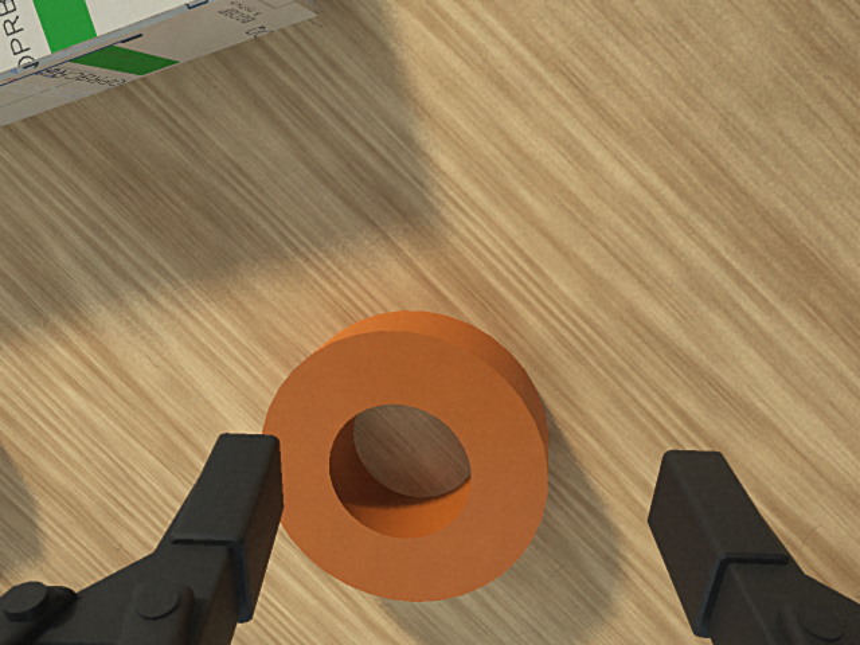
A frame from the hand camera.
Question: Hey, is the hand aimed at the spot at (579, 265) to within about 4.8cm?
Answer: Yes.

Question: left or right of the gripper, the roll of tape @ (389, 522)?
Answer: left

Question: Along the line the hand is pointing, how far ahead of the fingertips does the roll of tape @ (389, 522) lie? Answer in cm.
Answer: 3.0

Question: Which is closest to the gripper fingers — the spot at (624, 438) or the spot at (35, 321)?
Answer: spot at (624, 438)

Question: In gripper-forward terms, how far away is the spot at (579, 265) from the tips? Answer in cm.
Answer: 4.8

